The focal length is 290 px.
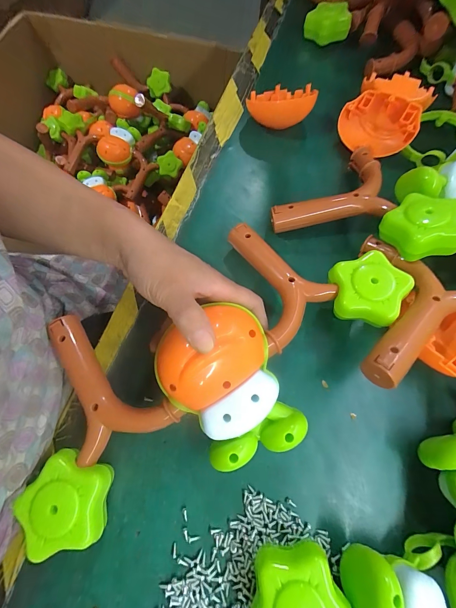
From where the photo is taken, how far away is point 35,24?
0.793m

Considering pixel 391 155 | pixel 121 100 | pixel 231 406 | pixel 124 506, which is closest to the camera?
pixel 231 406

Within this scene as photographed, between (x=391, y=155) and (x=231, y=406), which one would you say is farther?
(x=391, y=155)

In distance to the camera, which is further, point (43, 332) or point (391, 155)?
point (391, 155)

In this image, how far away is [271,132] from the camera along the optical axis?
0.388 meters

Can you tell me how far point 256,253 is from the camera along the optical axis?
11.51 inches

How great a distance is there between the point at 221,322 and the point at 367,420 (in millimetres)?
177

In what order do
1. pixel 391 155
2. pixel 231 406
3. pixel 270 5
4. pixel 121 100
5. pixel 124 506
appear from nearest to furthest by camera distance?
pixel 231 406 → pixel 124 506 → pixel 391 155 → pixel 270 5 → pixel 121 100

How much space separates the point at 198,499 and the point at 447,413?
0.809 feet

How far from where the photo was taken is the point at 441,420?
28.3 cm

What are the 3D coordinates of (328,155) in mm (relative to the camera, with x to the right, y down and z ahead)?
(131, -196, 371)

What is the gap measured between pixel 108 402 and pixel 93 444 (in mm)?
34

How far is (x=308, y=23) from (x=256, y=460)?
0.603m

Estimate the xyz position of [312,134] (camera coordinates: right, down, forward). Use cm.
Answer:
(11.4, -23.1, 38.3)

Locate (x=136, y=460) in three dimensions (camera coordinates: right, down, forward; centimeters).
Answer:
(-8.2, 13.9, 26.1)

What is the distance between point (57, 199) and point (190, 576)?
321 millimetres

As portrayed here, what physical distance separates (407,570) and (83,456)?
9.90 inches

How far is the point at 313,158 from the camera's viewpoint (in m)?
0.373

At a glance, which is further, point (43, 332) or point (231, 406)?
point (43, 332)

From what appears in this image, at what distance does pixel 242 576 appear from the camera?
23.7 cm

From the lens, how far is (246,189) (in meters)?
0.361

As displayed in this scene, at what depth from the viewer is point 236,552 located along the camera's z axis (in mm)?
242

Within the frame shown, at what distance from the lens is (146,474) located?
0.849 ft
